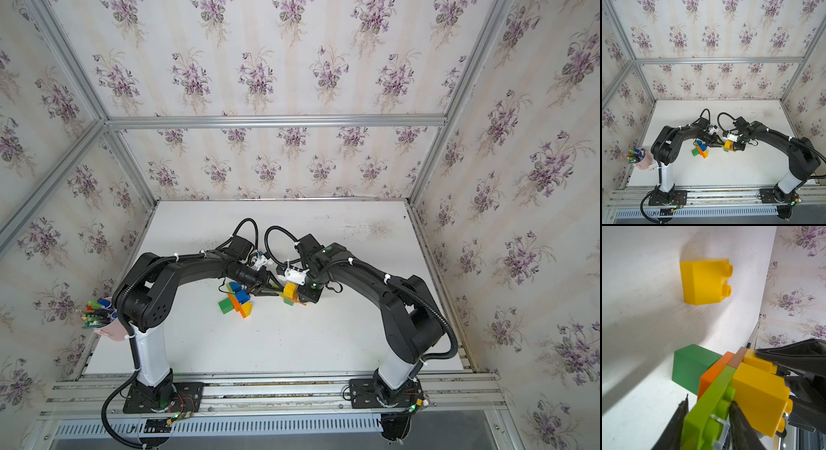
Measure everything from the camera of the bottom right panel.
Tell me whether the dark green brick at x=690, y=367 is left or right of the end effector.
Left
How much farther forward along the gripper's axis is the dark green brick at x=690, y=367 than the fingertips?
3.3 centimetres
